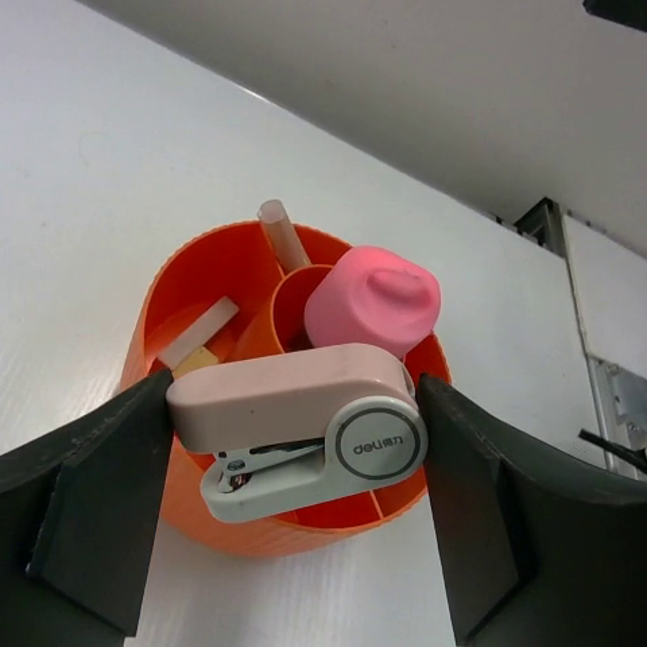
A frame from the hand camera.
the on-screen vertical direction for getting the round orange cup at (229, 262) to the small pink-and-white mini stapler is down
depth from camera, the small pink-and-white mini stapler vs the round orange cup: closer
